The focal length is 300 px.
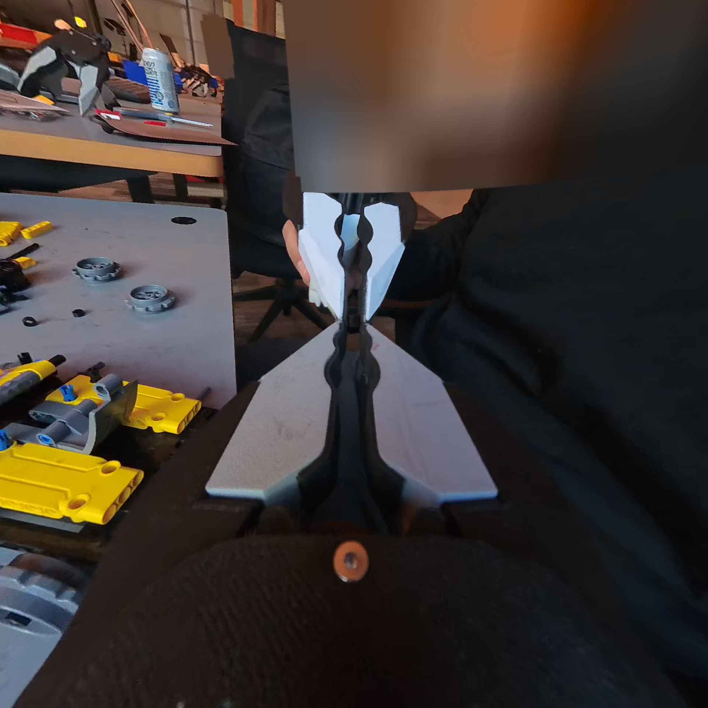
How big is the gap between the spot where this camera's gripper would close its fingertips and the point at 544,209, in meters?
0.161

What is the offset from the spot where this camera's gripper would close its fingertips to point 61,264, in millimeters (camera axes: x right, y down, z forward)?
(-311, -80, 164)

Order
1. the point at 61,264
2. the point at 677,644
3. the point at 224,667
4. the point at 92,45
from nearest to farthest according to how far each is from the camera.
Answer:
the point at 224,667 → the point at 677,644 → the point at 61,264 → the point at 92,45

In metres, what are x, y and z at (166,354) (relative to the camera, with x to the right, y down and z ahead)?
(-0.152, 0.000, 0.241)

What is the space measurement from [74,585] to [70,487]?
0.036 meters

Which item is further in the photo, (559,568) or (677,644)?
(677,644)

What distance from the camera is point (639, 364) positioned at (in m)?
0.152

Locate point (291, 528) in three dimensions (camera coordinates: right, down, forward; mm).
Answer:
(-12, 34, 58)

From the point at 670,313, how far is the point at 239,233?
1.053 metres

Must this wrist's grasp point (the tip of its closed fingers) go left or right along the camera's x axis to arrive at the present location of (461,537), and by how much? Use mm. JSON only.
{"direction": "right", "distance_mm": 21}

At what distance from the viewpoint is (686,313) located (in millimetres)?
147

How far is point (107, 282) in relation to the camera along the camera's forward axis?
0.999ft

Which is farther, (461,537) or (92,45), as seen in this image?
(92,45)

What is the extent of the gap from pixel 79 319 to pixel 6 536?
198mm

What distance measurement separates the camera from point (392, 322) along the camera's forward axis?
1.630 metres

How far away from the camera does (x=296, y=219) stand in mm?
177

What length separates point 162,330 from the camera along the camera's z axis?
0.263 meters

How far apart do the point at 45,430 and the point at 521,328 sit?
0.906 ft

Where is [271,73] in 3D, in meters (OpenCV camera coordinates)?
(-0.285, -0.971, 1.029)

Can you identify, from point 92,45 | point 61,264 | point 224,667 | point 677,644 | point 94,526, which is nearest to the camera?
point 224,667

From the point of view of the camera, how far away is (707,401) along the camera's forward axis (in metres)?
0.133

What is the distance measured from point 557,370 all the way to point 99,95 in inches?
35.01

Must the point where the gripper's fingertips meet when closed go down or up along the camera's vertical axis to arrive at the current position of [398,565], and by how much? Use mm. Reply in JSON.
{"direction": "down", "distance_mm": 50}

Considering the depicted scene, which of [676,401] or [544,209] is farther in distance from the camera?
[544,209]

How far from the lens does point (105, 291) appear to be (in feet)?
0.961

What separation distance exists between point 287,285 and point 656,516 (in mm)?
1210

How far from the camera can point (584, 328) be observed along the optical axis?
0.582 feet
